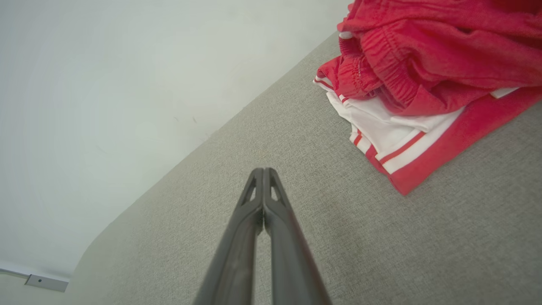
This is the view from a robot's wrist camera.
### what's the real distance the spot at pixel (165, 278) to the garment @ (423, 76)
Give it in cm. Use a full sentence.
A straight line from the spot at pixel (165, 278) to the garment @ (423, 76) would be 31.0 cm long.

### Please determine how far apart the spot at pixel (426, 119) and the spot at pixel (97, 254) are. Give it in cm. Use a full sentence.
In the real scene, the spot at pixel (426, 119) and the spot at pixel (97, 254) are separated by 63.1 cm, point to point.

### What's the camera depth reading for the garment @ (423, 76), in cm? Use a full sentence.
In camera coordinates, the garment @ (423, 76) has a depth of 12.6 cm.

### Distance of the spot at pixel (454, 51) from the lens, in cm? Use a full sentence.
The spot at pixel (454, 51) sits 11.1 cm from the camera.

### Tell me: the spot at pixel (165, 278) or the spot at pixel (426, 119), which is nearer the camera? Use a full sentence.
Between the spot at pixel (426, 119) and the spot at pixel (165, 278), the nearer to the camera turns out to be the spot at pixel (426, 119).

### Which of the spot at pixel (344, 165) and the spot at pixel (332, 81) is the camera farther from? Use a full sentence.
Ranking the spot at pixel (344, 165) and the spot at pixel (332, 81) by depth, the farther comes out as the spot at pixel (332, 81).

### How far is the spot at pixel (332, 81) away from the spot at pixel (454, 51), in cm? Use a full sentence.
The direct distance between the spot at pixel (332, 81) and the spot at pixel (454, 51) works out to 11.8 cm.

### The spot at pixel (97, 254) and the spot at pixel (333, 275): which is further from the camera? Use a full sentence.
For the spot at pixel (97, 254) versus the spot at pixel (333, 275), the deeper object is the spot at pixel (97, 254).

